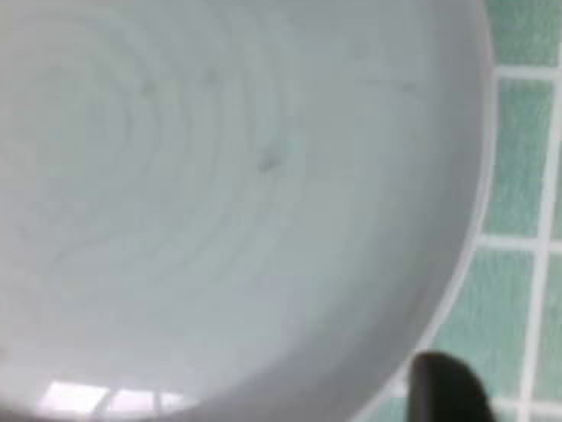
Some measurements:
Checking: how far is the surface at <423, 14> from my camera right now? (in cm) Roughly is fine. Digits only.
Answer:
22
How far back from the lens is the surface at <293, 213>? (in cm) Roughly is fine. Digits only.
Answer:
25
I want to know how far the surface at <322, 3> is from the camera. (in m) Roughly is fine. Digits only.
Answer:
0.23
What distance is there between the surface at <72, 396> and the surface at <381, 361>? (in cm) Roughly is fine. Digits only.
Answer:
9
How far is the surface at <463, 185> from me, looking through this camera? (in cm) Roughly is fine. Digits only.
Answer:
23
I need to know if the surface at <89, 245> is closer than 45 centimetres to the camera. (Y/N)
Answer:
Y
